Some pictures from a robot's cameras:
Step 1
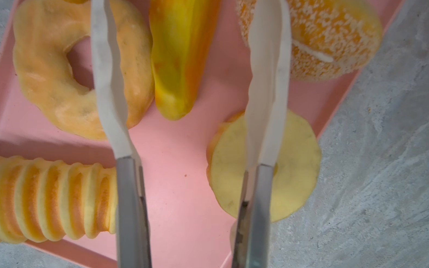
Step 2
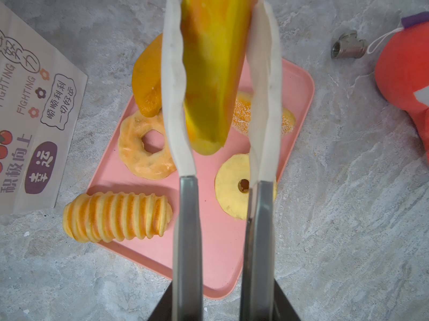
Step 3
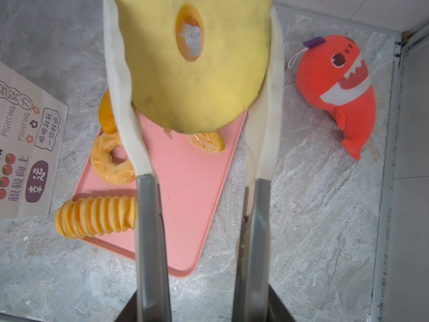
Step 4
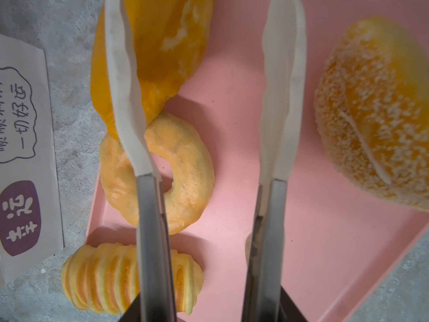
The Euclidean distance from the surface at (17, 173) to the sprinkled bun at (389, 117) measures 0.279 m.
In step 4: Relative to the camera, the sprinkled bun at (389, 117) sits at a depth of 0.089 m.
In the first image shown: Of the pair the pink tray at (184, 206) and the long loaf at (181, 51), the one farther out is the pink tray.
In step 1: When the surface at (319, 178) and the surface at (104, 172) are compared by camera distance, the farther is the surface at (319, 178).
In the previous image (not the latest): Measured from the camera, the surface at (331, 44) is 0.342 m away.
